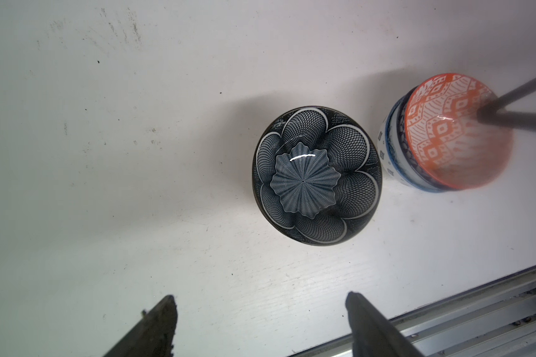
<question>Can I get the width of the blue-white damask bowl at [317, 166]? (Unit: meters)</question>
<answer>0.113 meters</answer>
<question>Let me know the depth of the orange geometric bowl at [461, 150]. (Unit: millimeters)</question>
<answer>245 millimeters</answer>
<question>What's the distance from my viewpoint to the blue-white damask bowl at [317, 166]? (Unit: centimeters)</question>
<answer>22.2 centimeters</answer>
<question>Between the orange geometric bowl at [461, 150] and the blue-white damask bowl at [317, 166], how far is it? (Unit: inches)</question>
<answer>6.9 inches</answer>
